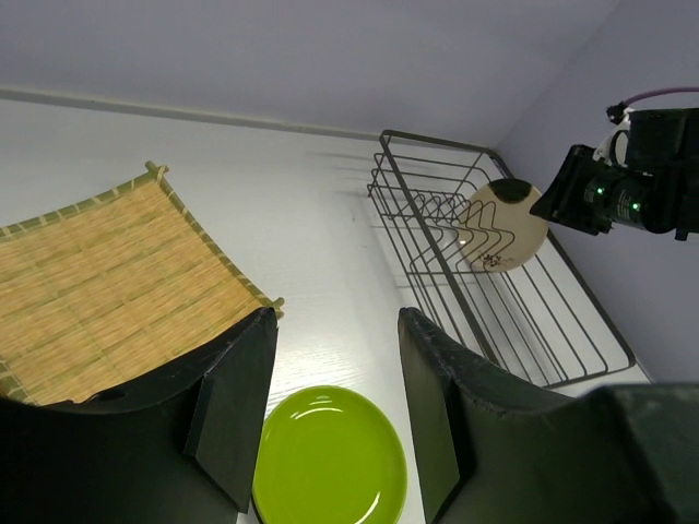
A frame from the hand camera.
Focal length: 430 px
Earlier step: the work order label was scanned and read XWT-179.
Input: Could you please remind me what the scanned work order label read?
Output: The work order label read XWT-179.
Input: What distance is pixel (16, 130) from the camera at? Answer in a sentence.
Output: The distance from the camera to pixel (16, 130) comes out to 482mm.
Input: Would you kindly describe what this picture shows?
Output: A wrist camera view shows a white surface with a woven mat, a green plate between the gripper's fingers, and a dark wire rack where another robot gripper is at a light-coloured plate.
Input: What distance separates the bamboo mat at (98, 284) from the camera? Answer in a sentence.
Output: The distance between the lens and the bamboo mat at (98, 284) is 385mm.
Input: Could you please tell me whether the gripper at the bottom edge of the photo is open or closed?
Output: It is open.
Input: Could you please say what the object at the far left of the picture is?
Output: A woven bamboo mat.
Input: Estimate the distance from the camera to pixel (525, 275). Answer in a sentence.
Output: From the lens, pixel (525, 275) is about 754mm away.
